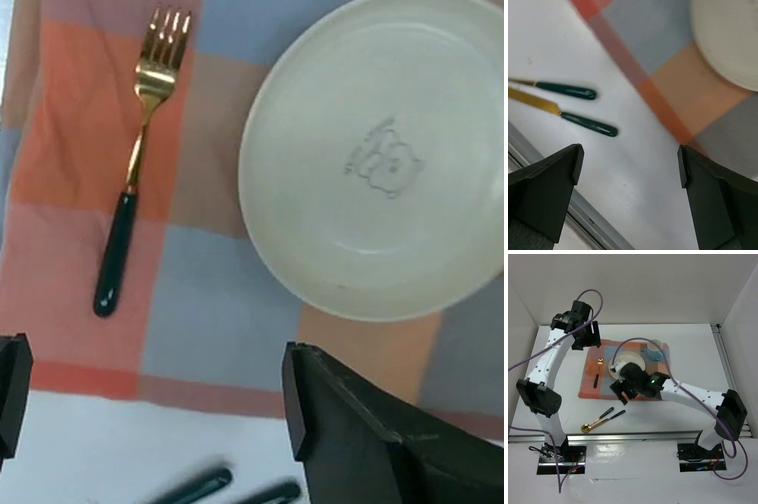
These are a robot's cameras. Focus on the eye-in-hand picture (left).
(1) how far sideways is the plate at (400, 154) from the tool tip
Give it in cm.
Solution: 14.5 cm to the right
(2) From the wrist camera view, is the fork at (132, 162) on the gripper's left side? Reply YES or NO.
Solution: YES
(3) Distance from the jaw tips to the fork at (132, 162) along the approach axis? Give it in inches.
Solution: Roughly 7.9 in
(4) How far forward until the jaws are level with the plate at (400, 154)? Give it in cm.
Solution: Roughly 22.0 cm
